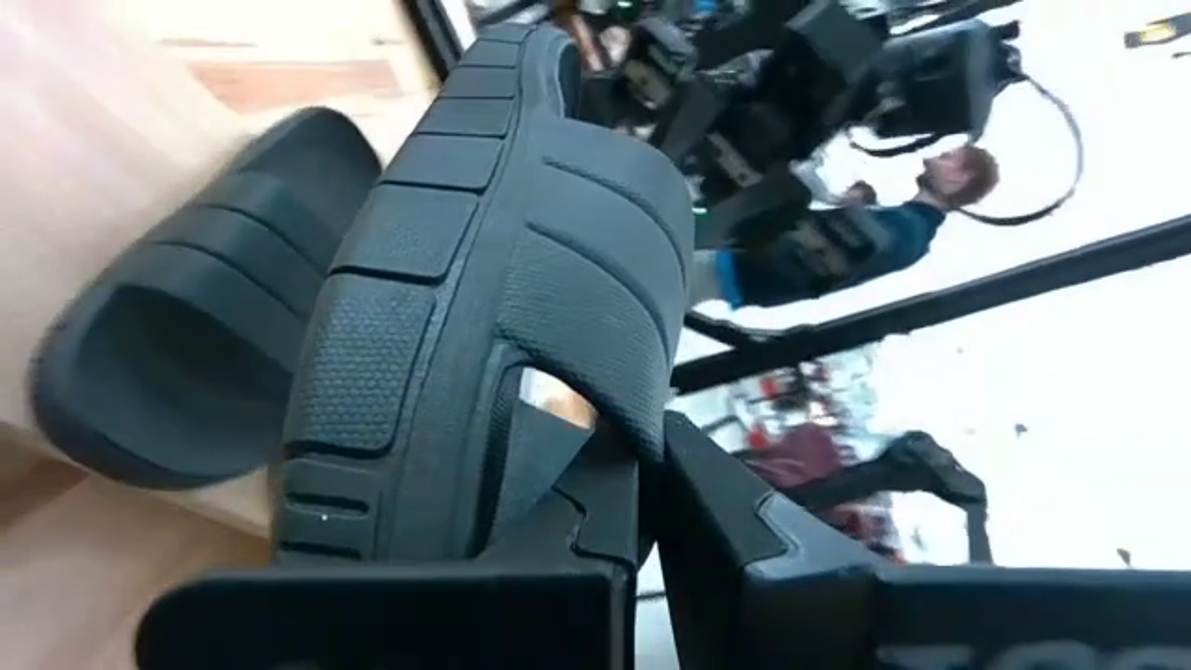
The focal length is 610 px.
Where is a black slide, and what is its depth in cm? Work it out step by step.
Location: (514, 254)
Endpoints: (327, 281), (678, 335)
Size in the image = sqrt((678 - 327)^2 + (335 - 281)^2) = 355 px
Actual size: about 5.4 cm
Depth = focal length * actual size / size in the image = 610 * 5.4 / 355 = 9.3 cm
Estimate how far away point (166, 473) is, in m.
0.216
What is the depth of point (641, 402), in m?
0.089
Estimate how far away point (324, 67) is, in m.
0.489
